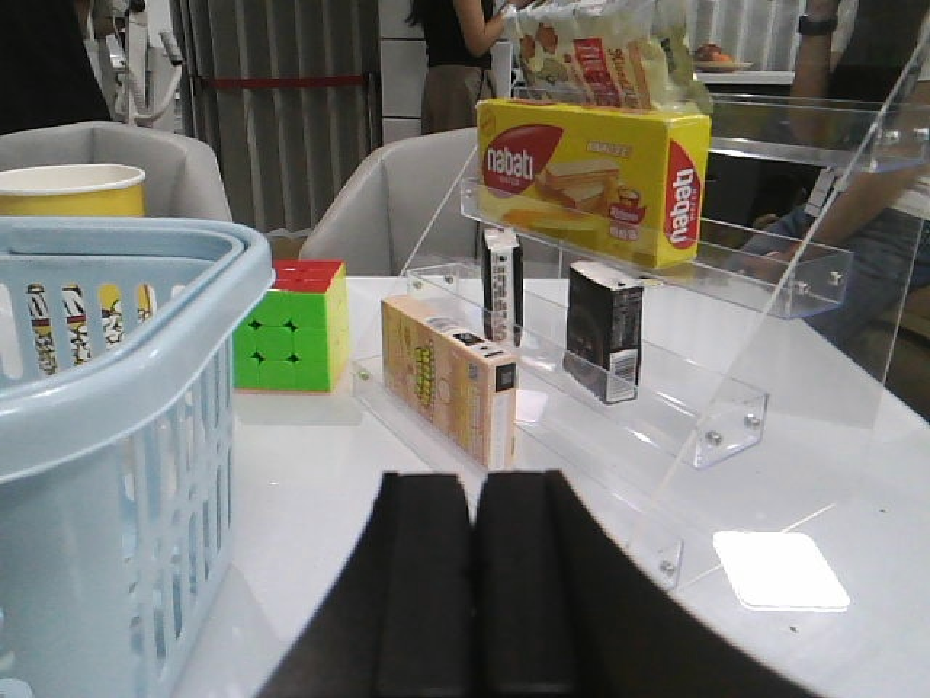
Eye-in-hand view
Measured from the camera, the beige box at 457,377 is 49 centimetres away.
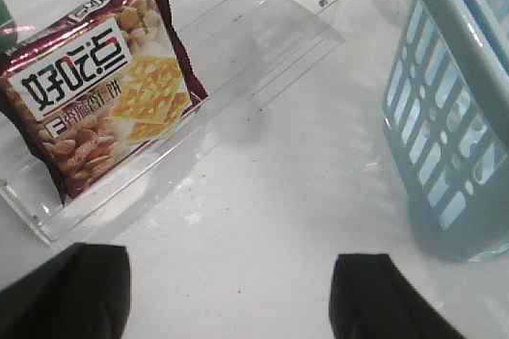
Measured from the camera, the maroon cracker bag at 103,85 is 33 centimetres away.
